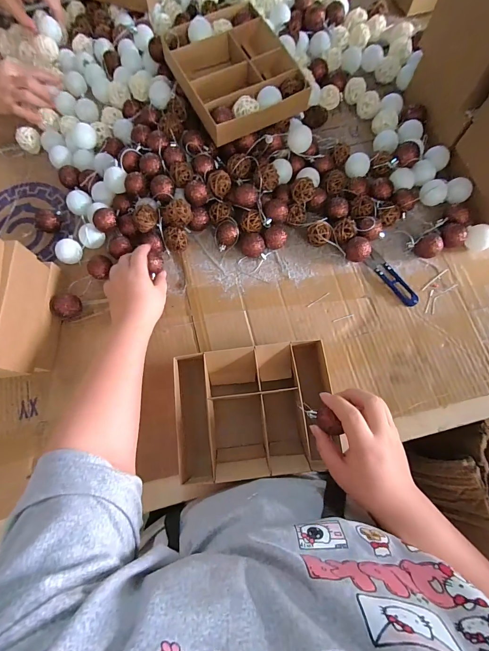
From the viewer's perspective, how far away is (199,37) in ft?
1.72

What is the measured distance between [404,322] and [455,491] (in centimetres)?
24.7

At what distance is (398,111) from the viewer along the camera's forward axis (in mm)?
570

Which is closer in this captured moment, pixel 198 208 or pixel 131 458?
pixel 131 458

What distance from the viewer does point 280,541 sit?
27.3 centimetres

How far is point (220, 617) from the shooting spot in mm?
197

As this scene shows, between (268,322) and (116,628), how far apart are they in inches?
14.67

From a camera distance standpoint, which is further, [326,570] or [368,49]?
[368,49]

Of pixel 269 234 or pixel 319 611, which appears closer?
pixel 319 611

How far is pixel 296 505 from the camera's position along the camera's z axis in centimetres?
33.1

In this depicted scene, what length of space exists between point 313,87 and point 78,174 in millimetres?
443

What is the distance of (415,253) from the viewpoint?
1.682ft

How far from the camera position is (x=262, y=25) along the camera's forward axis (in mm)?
519

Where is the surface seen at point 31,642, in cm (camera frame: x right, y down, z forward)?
(-11.2, 16.8, 15.7)

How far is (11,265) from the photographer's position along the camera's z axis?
39.1 centimetres

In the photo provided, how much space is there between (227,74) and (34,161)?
0.40m

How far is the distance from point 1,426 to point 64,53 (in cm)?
68.6

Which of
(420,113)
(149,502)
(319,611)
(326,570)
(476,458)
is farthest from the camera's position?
(420,113)

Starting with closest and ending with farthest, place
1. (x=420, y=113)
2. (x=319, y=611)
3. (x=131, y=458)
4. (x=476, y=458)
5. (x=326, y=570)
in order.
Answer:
(x=319, y=611) → (x=326, y=570) → (x=131, y=458) → (x=476, y=458) → (x=420, y=113)

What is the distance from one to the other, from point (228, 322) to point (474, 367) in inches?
14.40

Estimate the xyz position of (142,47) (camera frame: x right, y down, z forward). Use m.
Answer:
(-0.201, -0.545, 0.627)

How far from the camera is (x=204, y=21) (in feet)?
1.68

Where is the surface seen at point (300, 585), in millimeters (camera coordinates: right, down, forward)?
(41, 195, 229)
